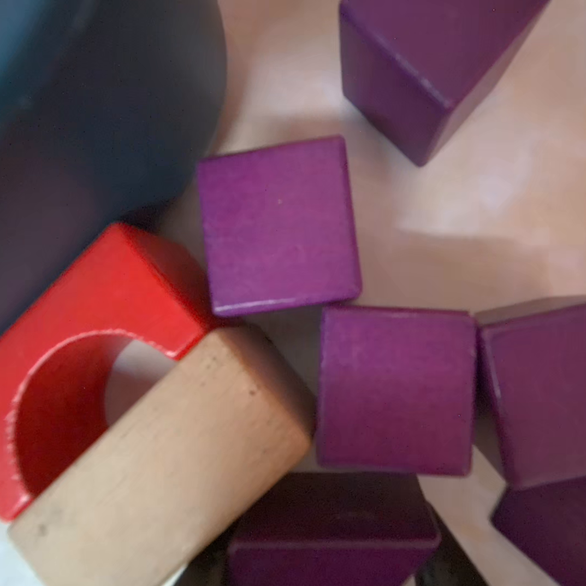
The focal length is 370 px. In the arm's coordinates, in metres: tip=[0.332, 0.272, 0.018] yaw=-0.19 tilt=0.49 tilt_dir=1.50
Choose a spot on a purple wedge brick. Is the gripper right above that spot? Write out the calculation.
Purple wedge brick: pixel (330, 517)
Where the gripper would land: (326, 525)
Offset right in the image ≈ 0.001 m
Offset up in the image ≈ 0.009 m
Image right, in the arm's axes = (cos(yaw), sin(yaw)) = (cos(-0.19), sin(-0.19)) = (0.982, -0.189)
Image up, in the arm's axes = (-sin(yaw), cos(yaw)) = (0.189, 0.982)
Move = offset right · image right + offset up · image up = 0.001 · (0.982, -0.189) + 0.009 · (0.189, 0.982) = (0.003, 0.009) m
Goal = tip + move = (0.332, 0.272) + (0.003, 0.009) = (0.335, 0.281) m
Distance to move = √(0.003² + 0.009²) = 0.009 m
Lined up (within 0.02 m)? 0.009 < 0.02, so yes
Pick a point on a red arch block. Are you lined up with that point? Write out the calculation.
Red arch block: pixel (69, 362)
Where the gripper would land: (326, 525)
Offset right in the image ≈ -0.057 m
Offset up in the image ≈ 0.040 m
Image right, in the arm's axes = (cos(yaw), sin(yaw)) = (cos(-0.19), sin(-0.19)) = (0.982, -0.189)
Image up, in the arm's axes = (-sin(yaw), cos(yaw)) = (0.189, 0.982)
Move = offset right · image right + offset up · image up = -0.057 · (0.982, -0.189) + 0.040 · (0.189, 0.982) = (-0.048, 0.050) m
Goal = tip + move = (0.332, 0.272) + (-0.048, 0.050) = (0.284, 0.322) m
Distance to move = √((-0.048)² + 0.050²) = 0.069 m
Lined up (within 0.02 m)? 0.069 ≥ 0.02, so no
